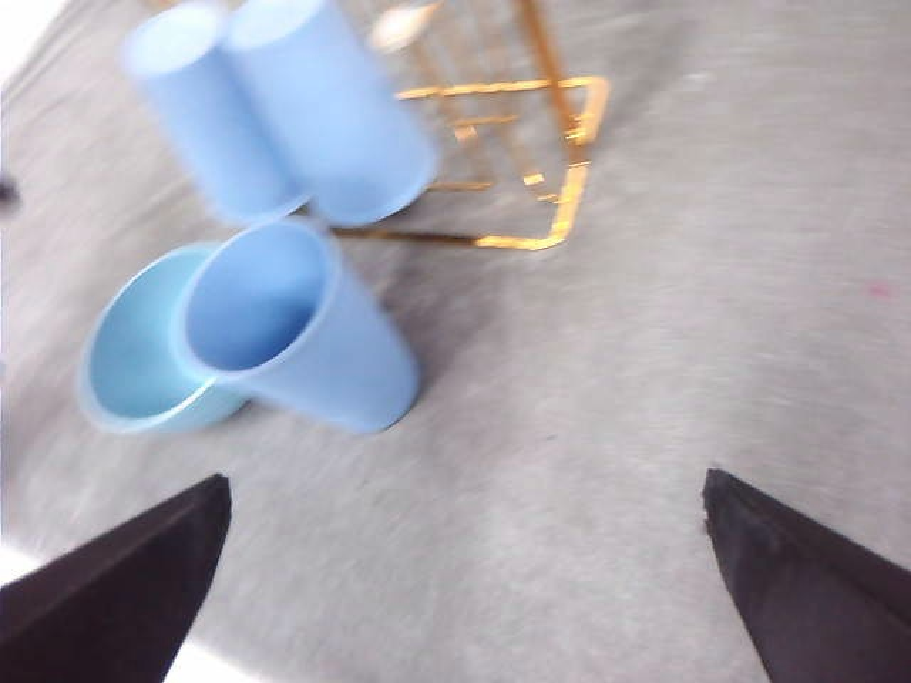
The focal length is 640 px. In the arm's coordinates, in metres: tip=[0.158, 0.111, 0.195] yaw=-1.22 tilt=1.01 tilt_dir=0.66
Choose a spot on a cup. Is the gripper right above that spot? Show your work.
Cup: at (306, 343)
Where the gripper would land: (656, 629)
Gap right in the image ≈ -0.104 m
Gap up in the image ≈ 0.099 m
Image right, in the arm's axes = (cos(yaw), sin(yaw)) = (cos(-1.22), sin(-1.22)) = (0.344, -0.939)
Image up, in the arm's axes = (-sin(yaw), cos(yaw)) = (0.939, 0.344)
Move = gap right · image right + gap up · image up = -0.104 · (0.344, -0.939) + 0.099 · (0.939, 0.344) = (0.057, 0.132) m
New position = tip + move = (0.158, 0.111) + (0.057, 0.132) = (0.215, 0.243) m
Distance to move = √(0.057² + 0.132²) = 0.144 m
Lined up (within 0.02 m)? 0.144 ≥ 0.02, so no
